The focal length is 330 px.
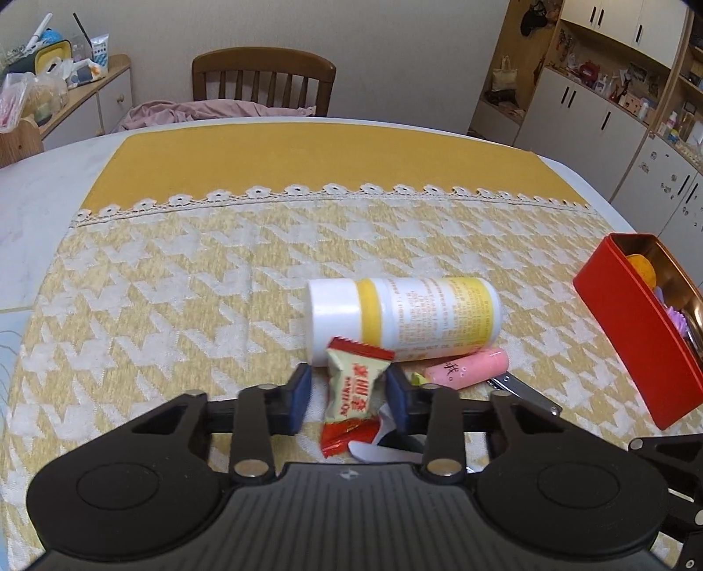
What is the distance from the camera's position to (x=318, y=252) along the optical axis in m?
0.24

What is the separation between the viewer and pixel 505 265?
267 mm

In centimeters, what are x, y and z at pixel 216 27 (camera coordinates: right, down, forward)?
(-39.7, -79.6, 68.3)

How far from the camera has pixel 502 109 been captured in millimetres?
2350

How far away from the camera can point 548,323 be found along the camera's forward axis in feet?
0.76

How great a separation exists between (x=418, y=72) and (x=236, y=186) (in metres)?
1.06

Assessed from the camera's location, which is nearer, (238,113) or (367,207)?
(367,207)

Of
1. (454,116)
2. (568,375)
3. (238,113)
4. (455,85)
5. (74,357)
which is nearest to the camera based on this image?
(74,357)

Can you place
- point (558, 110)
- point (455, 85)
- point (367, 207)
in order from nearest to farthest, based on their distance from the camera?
point (367, 207) → point (455, 85) → point (558, 110)

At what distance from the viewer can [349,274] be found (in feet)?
0.74

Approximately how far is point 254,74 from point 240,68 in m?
0.05

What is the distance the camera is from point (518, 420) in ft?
0.27

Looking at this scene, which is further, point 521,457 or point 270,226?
point 270,226

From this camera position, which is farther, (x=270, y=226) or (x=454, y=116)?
(x=454, y=116)

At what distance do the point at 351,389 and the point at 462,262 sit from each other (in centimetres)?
16.6

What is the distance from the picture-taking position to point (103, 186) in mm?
255

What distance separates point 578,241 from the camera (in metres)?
0.33

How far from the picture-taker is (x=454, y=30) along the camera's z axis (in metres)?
0.86

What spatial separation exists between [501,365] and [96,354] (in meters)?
0.24

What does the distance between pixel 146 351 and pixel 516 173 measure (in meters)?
0.49

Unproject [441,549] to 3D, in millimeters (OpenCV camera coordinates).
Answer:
(14, 39, 37)

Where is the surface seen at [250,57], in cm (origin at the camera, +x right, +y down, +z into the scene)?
(-28.8, -69.2, 75.4)

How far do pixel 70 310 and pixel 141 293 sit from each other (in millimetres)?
59
